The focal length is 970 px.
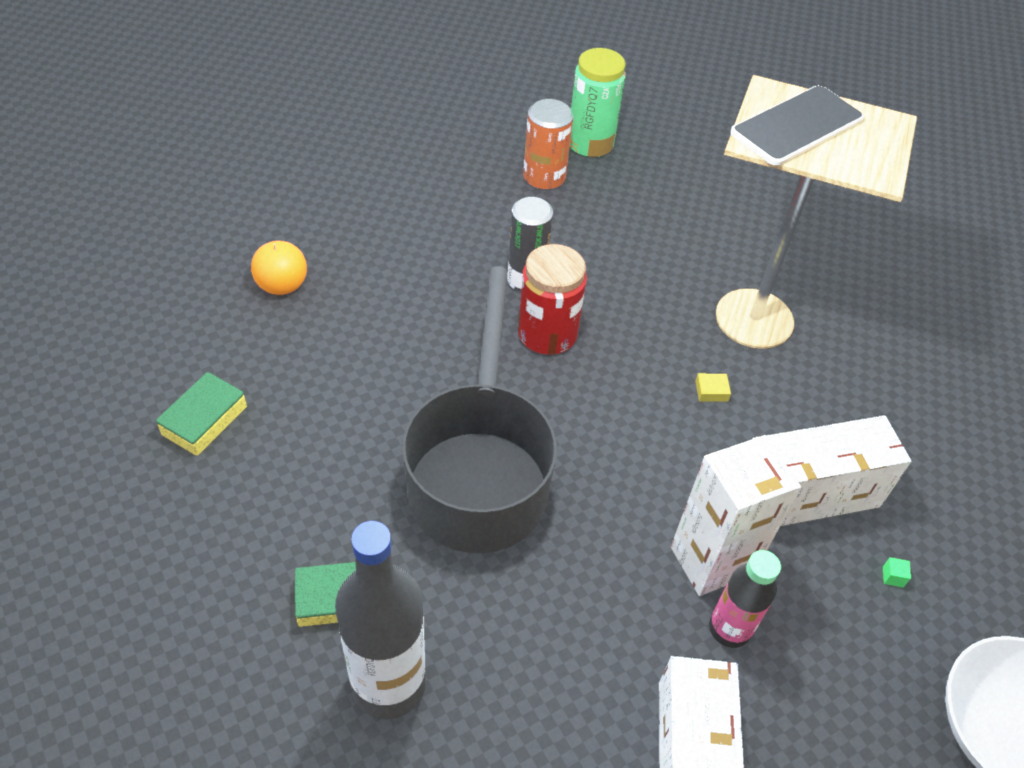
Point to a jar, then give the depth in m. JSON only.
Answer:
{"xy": [551, 299], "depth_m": 1.191}

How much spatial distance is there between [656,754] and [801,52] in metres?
1.30

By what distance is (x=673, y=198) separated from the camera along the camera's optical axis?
4.880ft

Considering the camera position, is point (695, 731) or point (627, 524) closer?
point (695, 731)

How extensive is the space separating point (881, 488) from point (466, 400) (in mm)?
490

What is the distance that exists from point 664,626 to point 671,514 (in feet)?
0.47

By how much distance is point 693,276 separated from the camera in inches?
54.54

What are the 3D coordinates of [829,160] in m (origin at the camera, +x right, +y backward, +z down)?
(0.347, -1.061, -0.244)

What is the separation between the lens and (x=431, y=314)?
1.31 meters

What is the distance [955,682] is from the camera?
100.2 centimetres

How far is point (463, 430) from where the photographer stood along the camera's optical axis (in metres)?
1.18

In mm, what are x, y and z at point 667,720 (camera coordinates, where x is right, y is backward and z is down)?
(151, -942, 326)

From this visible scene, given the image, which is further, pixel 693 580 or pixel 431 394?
pixel 431 394

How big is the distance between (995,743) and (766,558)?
31.6cm

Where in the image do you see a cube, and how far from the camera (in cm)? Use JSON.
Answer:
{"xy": [896, 572], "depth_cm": 108.3}

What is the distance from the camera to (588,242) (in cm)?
141.7

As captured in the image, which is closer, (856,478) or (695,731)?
(695,731)

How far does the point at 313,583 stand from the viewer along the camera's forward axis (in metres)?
1.03

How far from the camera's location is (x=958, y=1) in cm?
189.3
